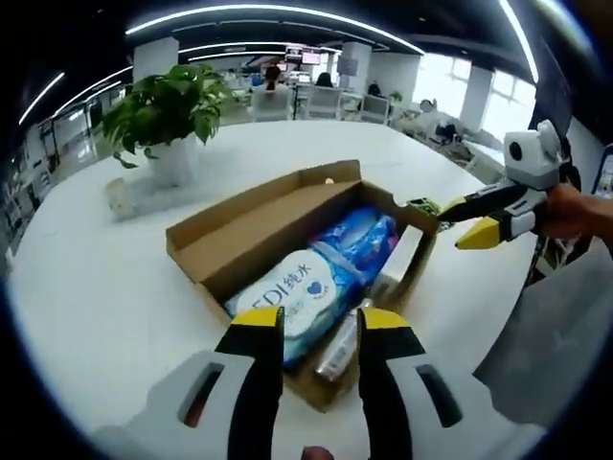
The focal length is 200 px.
In this image, which is closer: the potted plant at x=168, y=120 or the white-and-blue soft pack at x=292, y=291? Answer in a sentence.
The white-and-blue soft pack is closest.
distance camera the blue pack at x=362, y=239
Answer in metres. Answer in a sentence.
I'd estimate 0.263 metres.
What's the distance from my viewpoint to the silver bottle at x=339, y=351 in metres? Answer in a sentence.
The silver bottle at x=339, y=351 sits about 0.180 metres away.
More than 2 metres between the camera and point x=437, y=74? True or false?
True.
Of point x=292, y=241 and point x=392, y=78, which has the smaller depth? Answer in a sentence.
The closer one is point x=292, y=241.
By what amount is point x=295, y=91 deeper than point x=334, y=325 in metres? Answer in a sentence.
The gap is 2.777 metres.
Nearer to camera: point x=446, y=284, or point x=185, y=203? Answer in a sentence.
That's point x=446, y=284.
